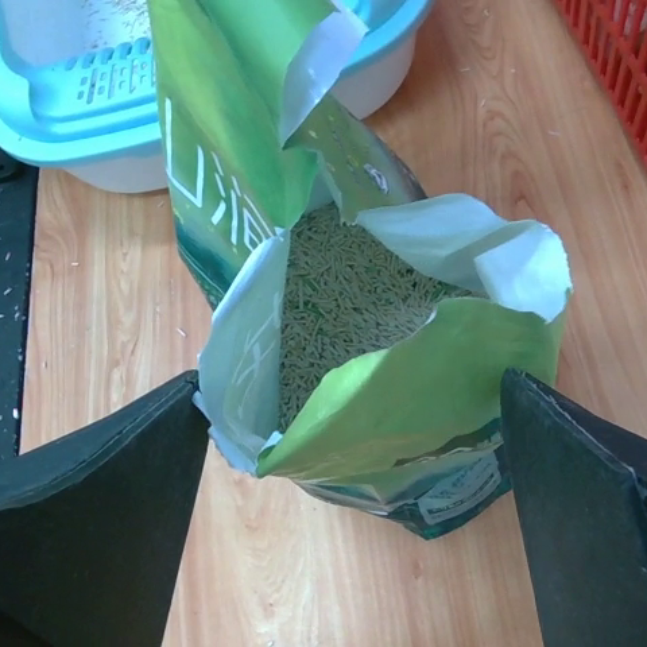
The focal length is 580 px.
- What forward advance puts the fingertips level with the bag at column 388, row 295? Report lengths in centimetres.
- 2.9 centimetres
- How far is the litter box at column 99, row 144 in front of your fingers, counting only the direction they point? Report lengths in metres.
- 0.232 metres
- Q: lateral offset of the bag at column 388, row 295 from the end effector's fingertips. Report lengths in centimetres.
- 1.6 centimetres right
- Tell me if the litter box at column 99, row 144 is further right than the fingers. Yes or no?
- No
